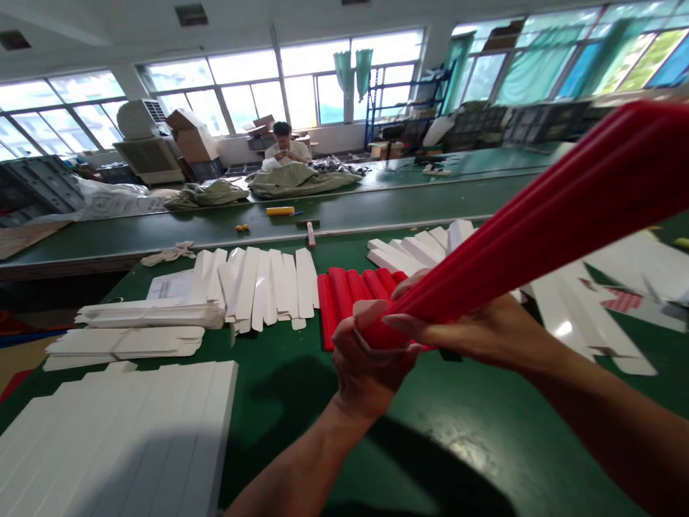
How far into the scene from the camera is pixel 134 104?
3.403 metres

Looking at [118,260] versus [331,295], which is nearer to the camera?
[331,295]

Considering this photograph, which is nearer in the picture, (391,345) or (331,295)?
(391,345)

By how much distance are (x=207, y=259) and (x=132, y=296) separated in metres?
0.316

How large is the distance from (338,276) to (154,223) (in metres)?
1.485

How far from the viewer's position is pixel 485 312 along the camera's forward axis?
17.8 centimetres

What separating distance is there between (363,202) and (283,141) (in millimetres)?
1405

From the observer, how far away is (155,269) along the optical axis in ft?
2.691

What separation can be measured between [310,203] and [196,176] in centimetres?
524.7

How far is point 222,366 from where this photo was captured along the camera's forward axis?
1.569ft

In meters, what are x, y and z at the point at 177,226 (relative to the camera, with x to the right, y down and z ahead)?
(-1.168, -0.297, 1.335)

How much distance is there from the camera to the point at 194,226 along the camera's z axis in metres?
1.371

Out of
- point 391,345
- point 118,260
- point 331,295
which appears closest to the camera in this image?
point 391,345

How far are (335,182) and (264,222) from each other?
0.780m

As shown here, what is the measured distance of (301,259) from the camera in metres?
0.848

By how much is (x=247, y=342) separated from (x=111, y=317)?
1.356ft

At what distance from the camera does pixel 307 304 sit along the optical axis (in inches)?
26.48

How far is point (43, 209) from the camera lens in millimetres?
1769

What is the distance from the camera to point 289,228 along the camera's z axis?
1.264m

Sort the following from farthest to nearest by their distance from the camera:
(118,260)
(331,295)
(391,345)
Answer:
(118,260), (331,295), (391,345)

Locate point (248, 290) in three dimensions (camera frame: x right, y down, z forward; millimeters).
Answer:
(-287, 126, 612)

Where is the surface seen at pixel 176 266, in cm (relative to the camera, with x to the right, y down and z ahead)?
(-74.3, 4.7, 85.5)
